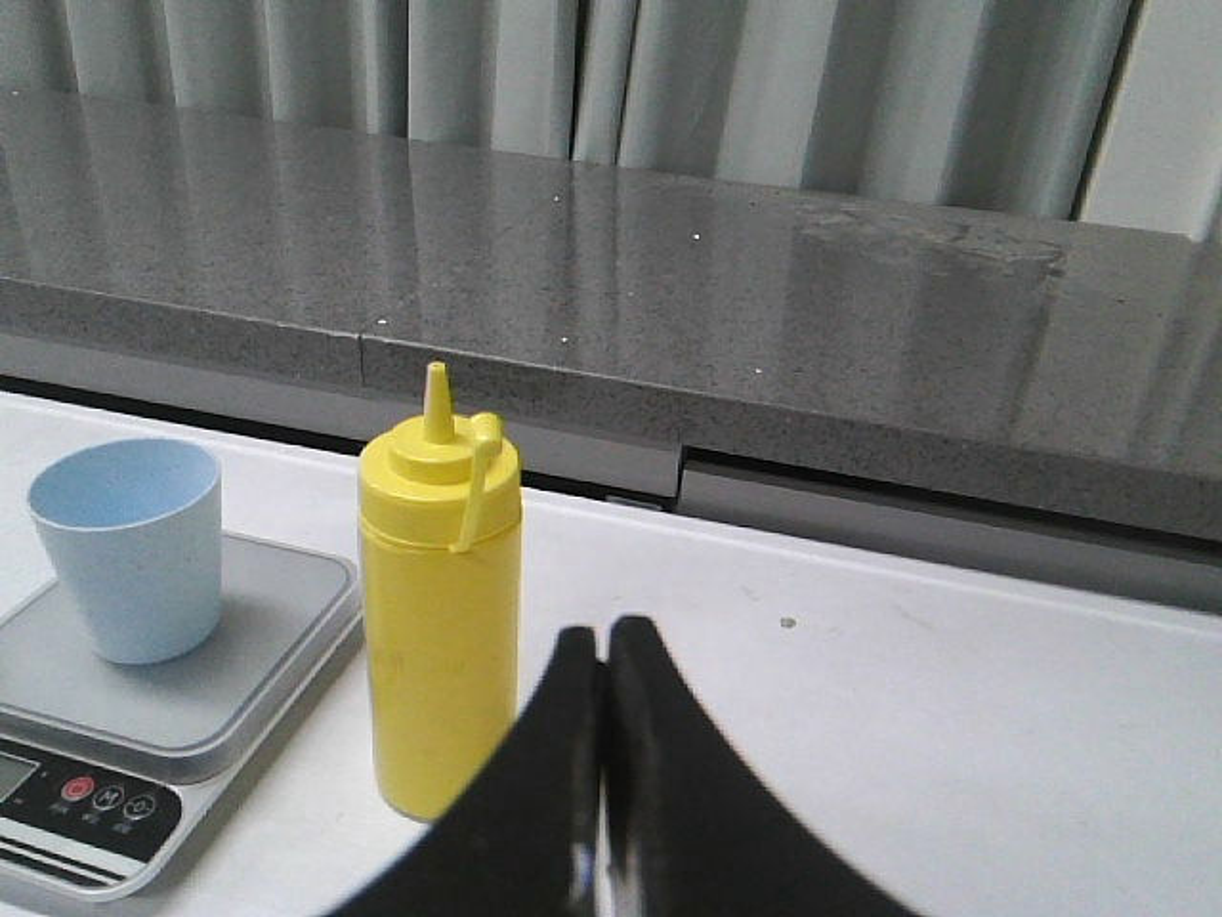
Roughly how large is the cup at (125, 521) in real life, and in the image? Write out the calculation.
Physical size ≈ 9.9 cm
Endpoints: (125, 440), (125, 661)
Size in the image = 661 − 440 = 221 px
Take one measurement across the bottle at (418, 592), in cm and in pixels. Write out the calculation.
Physical size ≈ 5.9 cm
Endpoints: (363, 592), (518, 592)
Size in the image = 518 − 363 = 155 px
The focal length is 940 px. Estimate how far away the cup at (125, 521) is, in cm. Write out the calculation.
Distance from the camera = focal length × physical size ÷ size in the image = 940 × 9.9 ÷ 221 = 42.1 cm
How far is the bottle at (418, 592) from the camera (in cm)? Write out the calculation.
Distance from the camera = focal length × physical size ÷ size in the image = 940 × 5.9 ÷ 155 = 35.8 cm
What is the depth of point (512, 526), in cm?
35.3
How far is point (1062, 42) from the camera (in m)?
1.01
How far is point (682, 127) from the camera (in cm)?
116.7
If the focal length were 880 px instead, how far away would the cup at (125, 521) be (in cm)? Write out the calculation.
Distance from the camera = focal length × physical size ÷ size in the image = 880 × 9.9 ÷ 221 = 39.4 cm
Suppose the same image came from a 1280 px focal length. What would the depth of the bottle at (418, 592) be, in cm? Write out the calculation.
Distance from the camera = focal length × physical size ÷ size in the image = 1280 × 5.9 ÷ 155 = 48.7 cm
